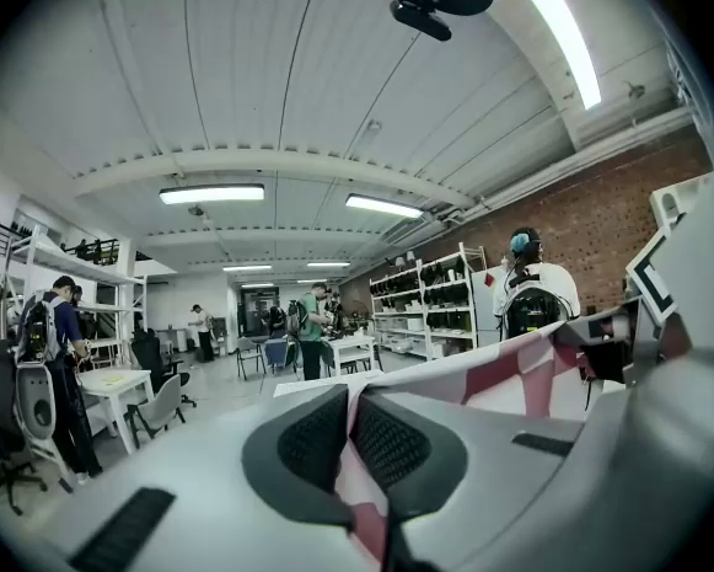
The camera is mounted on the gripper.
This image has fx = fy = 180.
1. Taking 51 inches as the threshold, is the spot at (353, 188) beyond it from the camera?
yes
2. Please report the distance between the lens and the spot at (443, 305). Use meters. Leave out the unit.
3.15
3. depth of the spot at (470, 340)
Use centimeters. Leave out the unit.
271
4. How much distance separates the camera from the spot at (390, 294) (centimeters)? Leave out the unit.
439
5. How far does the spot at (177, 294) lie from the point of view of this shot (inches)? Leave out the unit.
149
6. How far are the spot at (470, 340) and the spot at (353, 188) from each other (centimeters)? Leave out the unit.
294
